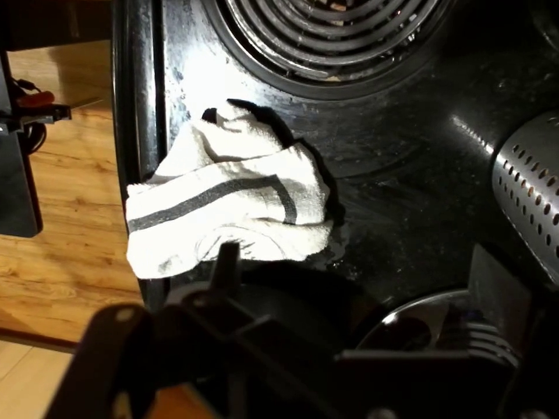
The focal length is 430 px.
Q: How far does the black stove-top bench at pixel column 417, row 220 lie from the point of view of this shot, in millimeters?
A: 429mm
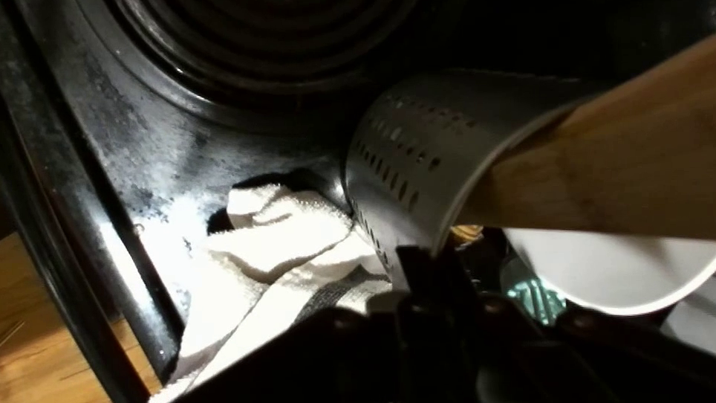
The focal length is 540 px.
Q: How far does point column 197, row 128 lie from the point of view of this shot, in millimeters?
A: 311mm
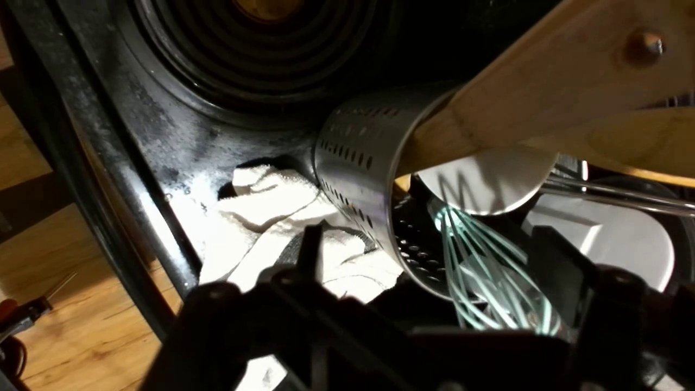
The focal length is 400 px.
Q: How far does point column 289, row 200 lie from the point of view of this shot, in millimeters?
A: 326mm
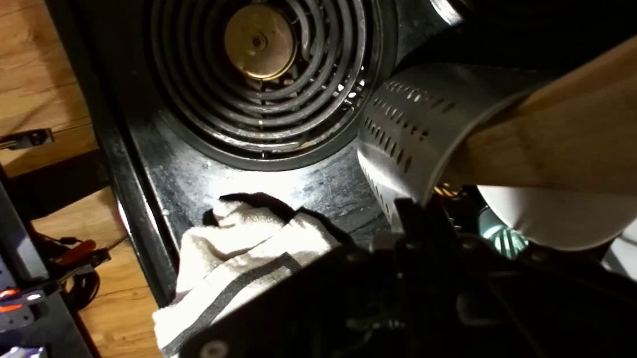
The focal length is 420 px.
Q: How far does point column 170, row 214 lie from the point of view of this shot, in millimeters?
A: 426mm
